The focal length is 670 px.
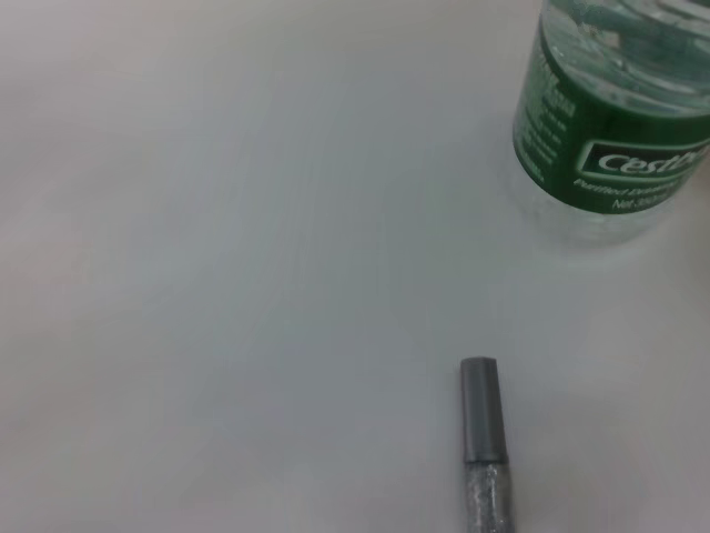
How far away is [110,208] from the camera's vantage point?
254mm

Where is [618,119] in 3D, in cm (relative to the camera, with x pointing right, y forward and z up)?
(6.3, 16.6, 3.6)

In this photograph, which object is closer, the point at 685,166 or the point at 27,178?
the point at 685,166

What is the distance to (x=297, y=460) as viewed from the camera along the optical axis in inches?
8.48

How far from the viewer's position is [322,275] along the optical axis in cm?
23.8

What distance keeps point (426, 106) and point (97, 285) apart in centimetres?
14.0

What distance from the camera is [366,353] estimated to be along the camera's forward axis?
0.742ft

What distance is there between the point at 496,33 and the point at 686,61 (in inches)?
5.17

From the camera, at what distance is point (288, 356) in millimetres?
228

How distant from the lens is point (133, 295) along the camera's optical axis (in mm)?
240

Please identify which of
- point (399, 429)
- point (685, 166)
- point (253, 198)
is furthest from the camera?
point (253, 198)

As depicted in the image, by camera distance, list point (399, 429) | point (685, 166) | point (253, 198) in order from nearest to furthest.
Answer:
point (685, 166)
point (399, 429)
point (253, 198)

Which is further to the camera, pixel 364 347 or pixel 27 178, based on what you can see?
pixel 27 178

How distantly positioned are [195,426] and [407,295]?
0.083 m

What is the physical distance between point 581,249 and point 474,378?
64 mm

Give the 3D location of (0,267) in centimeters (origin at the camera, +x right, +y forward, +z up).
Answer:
(-13.2, 24.8, 0.0)

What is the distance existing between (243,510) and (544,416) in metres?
0.099

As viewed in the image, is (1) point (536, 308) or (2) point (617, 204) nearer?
(2) point (617, 204)

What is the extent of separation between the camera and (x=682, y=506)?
20.3 cm

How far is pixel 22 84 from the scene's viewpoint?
0.278m

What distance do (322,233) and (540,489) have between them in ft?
0.367

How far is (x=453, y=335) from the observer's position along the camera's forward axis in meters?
0.227

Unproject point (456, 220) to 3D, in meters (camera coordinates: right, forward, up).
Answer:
(0.034, 0.242, 0.017)
